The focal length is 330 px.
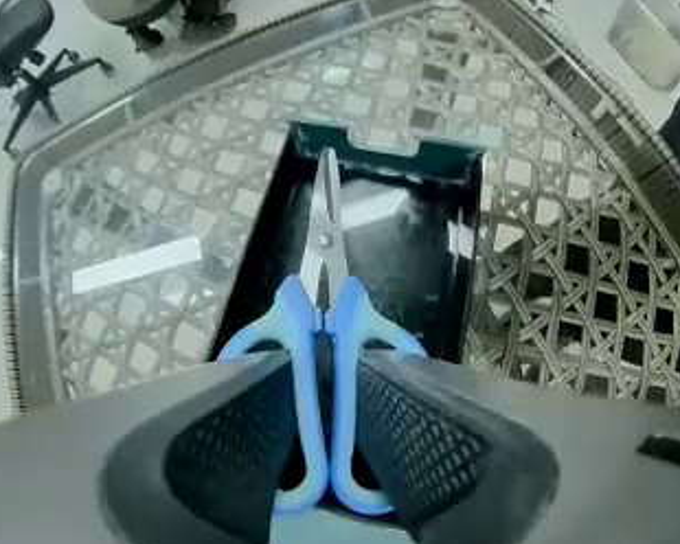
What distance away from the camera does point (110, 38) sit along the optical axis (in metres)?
1.224

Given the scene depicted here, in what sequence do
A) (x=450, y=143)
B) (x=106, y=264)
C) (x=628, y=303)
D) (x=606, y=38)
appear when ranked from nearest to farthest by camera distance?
1. (x=450, y=143)
2. (x=628, y=303)
3. (x=106, y=264)
4. (x=606, y=38)

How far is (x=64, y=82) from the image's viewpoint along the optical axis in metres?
1.198

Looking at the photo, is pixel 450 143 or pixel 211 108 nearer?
pixel 450 143

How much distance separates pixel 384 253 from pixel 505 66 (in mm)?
222

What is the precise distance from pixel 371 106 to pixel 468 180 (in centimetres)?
11.6

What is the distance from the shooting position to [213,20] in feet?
3.489

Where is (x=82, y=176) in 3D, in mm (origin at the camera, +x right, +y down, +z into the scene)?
(-267, -86, 278)

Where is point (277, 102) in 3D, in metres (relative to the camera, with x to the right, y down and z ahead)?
(-0.058, -0.154, 0.271)

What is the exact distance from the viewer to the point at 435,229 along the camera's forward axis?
8.53 inches

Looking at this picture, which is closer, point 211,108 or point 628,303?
point 628,303

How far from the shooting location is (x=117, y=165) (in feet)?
0.907

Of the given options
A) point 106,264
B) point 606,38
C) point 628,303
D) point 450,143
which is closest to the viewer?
point 450,143

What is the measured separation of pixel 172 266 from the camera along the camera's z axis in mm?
254

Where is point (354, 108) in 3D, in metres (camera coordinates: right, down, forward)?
(0.013, -0.141, 0.263)

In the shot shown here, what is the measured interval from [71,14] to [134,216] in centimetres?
249.7

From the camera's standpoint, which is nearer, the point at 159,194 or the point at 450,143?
the point at 450,143

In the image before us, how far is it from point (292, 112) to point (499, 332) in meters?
0.242

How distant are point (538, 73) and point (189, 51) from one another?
142.8 centimetres

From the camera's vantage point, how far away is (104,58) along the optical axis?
3.904ft

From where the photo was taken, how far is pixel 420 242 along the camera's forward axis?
0.217 meters

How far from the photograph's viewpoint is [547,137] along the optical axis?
239 mm

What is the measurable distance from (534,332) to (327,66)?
28.5 cm
